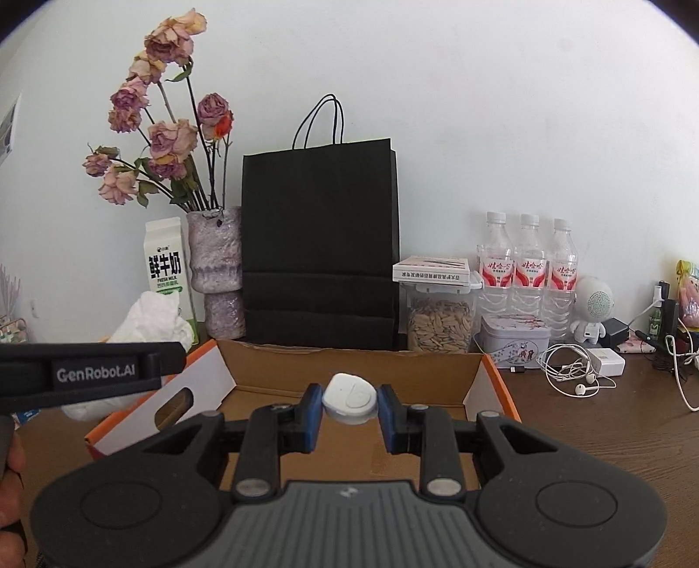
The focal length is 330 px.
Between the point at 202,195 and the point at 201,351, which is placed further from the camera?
the point at 202,195

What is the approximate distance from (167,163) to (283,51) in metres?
0.350

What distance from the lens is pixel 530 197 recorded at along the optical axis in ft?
1.588

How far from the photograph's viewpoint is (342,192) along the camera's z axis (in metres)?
0.456

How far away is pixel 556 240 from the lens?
0.467 meters

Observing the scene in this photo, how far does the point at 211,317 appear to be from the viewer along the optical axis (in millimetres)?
577

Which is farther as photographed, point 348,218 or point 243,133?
point 243,133

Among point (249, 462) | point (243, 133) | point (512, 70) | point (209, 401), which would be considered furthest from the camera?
point (243, 133)

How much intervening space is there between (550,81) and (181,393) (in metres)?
0.767

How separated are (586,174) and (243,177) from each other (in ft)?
2.023

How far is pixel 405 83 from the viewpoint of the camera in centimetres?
47.2

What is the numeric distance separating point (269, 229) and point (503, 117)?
0.456 metres

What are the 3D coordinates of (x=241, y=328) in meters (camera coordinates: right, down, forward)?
(-0.203, 0.025, 0.587)

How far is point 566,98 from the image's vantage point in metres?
0.402

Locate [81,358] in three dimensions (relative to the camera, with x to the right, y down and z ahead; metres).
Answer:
(-0.088, 0.014, 0.079)

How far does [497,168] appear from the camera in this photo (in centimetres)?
48.4

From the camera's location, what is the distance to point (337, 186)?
456 mm

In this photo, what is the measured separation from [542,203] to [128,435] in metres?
0.671

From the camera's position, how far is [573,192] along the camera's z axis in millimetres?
459

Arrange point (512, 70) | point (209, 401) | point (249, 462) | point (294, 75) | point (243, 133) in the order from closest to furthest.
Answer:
point (249, 462), point (209, 401), point (512, 70), point (294, 75), point (243, 133)

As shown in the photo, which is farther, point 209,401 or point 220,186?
point 220,186

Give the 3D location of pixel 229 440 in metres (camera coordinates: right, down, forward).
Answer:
(-0.036, 0.037, 0.086)

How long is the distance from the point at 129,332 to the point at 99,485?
0.150 metres
